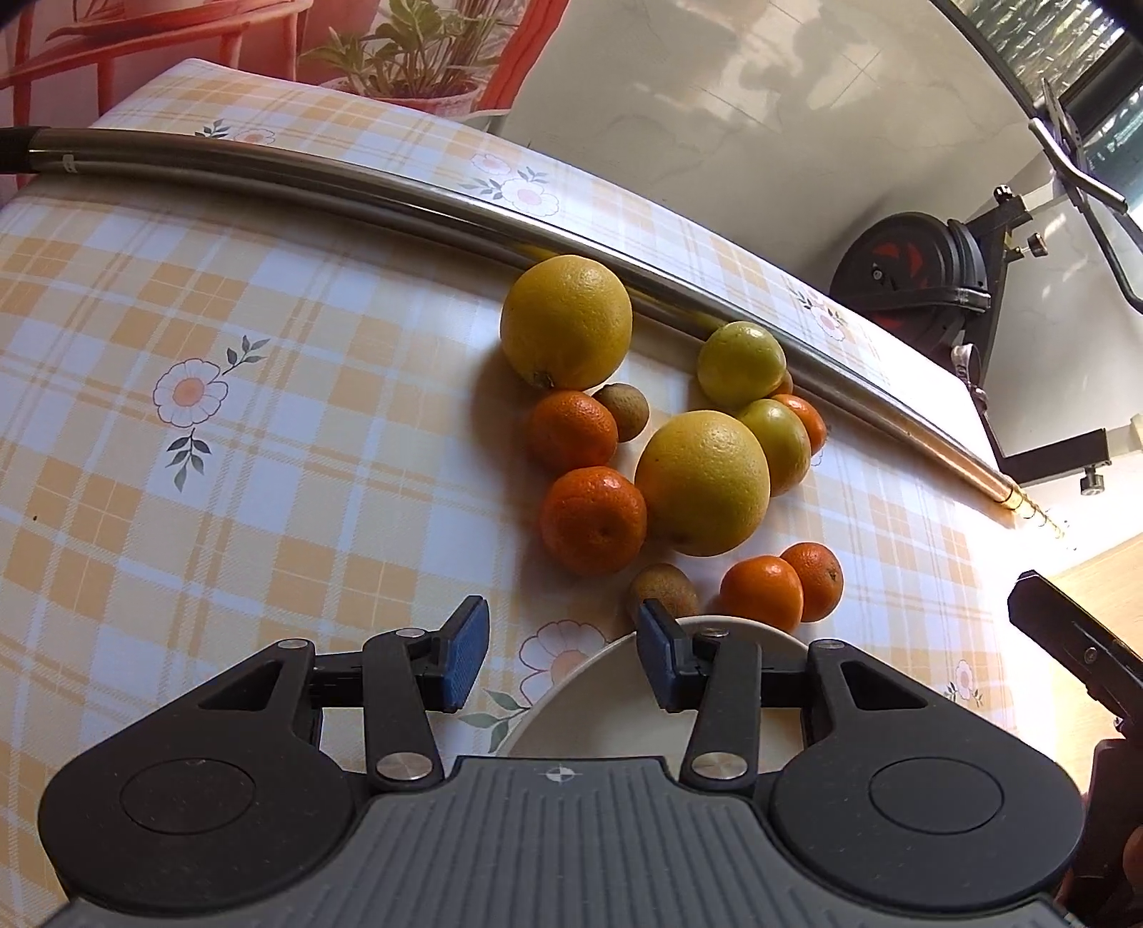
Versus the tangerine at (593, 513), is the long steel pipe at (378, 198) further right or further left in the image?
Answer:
left
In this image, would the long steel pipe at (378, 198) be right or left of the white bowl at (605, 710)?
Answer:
left
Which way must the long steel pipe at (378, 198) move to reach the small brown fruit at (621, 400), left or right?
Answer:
right
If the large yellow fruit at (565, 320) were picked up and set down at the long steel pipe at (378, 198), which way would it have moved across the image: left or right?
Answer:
left
